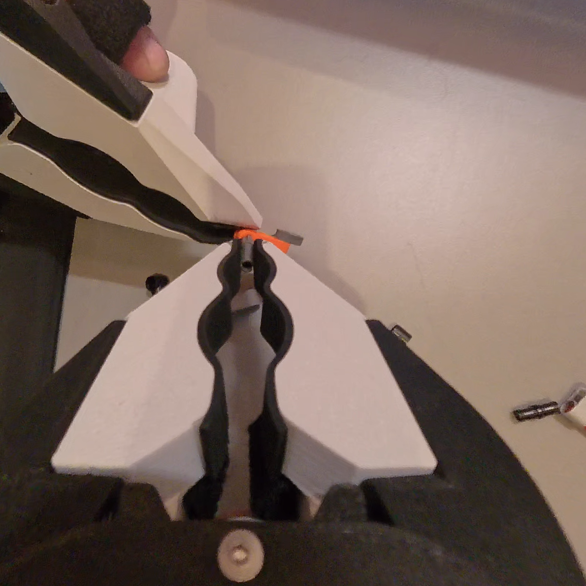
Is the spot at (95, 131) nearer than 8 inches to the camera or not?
yep
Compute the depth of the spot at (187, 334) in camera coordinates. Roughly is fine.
3 inches
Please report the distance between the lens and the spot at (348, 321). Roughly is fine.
4 inches
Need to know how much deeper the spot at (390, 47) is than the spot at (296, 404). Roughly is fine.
5 inches
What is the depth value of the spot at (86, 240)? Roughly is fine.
8 inches
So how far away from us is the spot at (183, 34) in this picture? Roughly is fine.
8 inches
